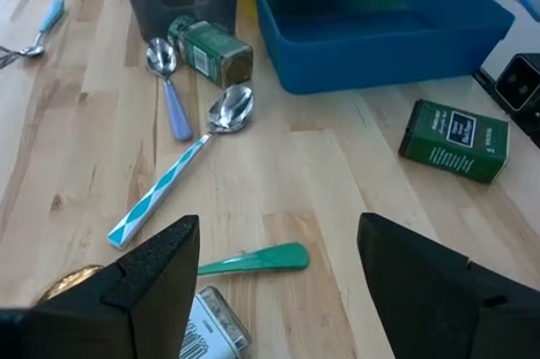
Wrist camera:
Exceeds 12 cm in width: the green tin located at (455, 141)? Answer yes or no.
No
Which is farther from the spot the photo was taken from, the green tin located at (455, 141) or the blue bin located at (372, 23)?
The blue bin
